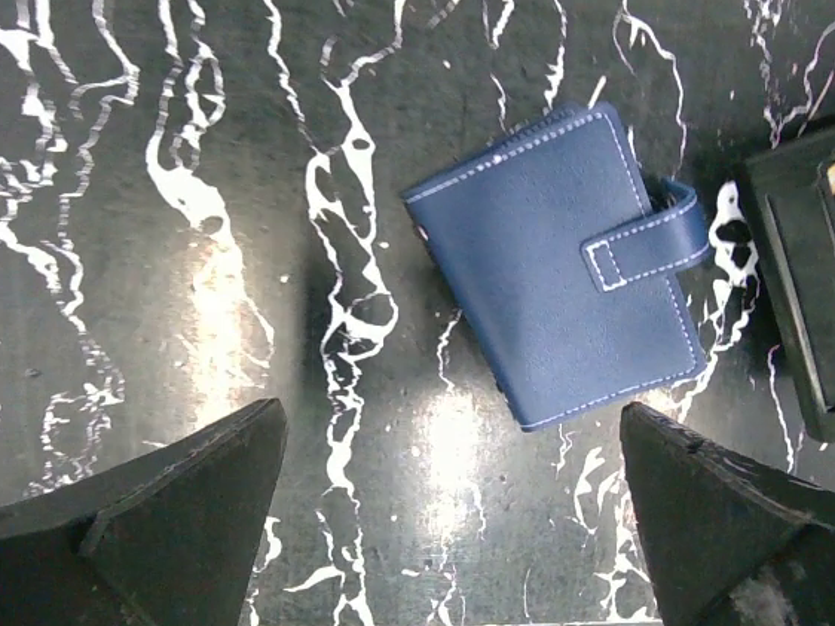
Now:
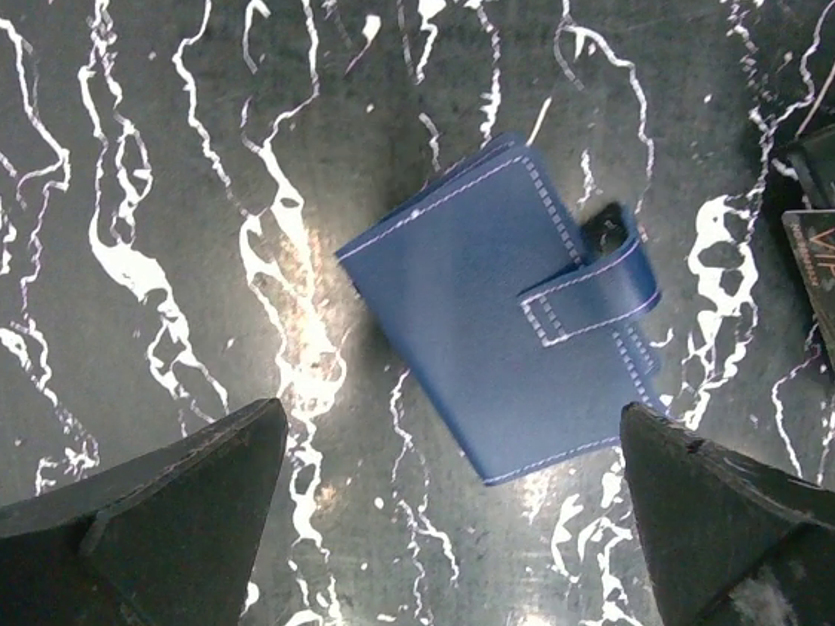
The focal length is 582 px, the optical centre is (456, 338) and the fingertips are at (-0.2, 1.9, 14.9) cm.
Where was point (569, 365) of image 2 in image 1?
[621, 311]
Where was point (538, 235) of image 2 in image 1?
[610, 186]
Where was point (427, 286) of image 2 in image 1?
[495, 229]
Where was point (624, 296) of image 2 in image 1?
[680, 246]
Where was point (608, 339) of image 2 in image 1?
[660, 286]
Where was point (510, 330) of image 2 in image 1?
[571, 275]
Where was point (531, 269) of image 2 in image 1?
[598, 218]
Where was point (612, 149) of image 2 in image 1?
[653, 128]
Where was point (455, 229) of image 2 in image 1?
[531, 176]
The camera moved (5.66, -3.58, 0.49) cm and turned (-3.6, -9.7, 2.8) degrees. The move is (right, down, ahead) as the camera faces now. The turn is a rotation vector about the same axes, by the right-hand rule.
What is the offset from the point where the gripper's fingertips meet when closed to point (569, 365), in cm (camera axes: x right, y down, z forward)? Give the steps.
In image 1: (621, 311)
Lens distortion: small
With the camera's turn undone = (621, 311) rotated by (3.6, 9.7, -2.8) degrees = (733, 260)
Disparity in x = 733 − 569 = 164 px
Pixels from centre = 733 − 456 = 277 px
Depth = (focal length × move right − pixels from centre × move ahead) ÷ disparity = (582 × 5.66 − 277 × 0.49) ÷ 164 = (3294.12 − 135.73) ÷ 164 = 3158.39 ÷ 164 = 19.3 cm
Right of the camera = (x − centre x) × depth ÷ focal length = (569 − 456) × 19.3 ÷ 582 = 3.7 cm
Down from the camera = (y − centre y) × depth ÷ focal length = (365 − 338) × 19.3 ÷ 582 = 0.9 cm
Offset = (right, down, depth) − fingertips = (3.7, 0.9, 19.3) − (-0.2, 1.9, 14.9) = (3.9, -1.0, 4.4) cm
Between the fingers? no
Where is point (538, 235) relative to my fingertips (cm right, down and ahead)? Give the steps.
In image 1: (610, 186)
Lens distortion: small
With the camera's turn undone = (610, 186) rotated by (3.6, 9.7, -2.8) degrees = (716, 125)
Disparity in x = 716 − 538 = 178 px
Pixels from centre = 716 − 456 = 260 px
Depth = (focal length × move right − pixels from centre × move ahead) ÷ disparity = (582 × 5.66 − 260 × 0.49) ÷ 178 = (3294.12 − 127.4) ÷ 178 = 3166.72 ÷ 178 = 17.8 cm
Right of the camera = (x − centre x) × depth ÷ focal length = (538 − 456) × 17.8 ÷ 582 = 2.5 cm
Down from the camera = (y − centre y) × depth ÷ focal length = (235 − 338) × 17.8 ÷ 582 = -3.2 cm
Offset = (right, down, depth) − fingertips = (2.5, -3.2, 17.8) − (-0.2, 1.9, 14.9) = (2.7, -5.1, 2.9) cm
Between the fingers? no
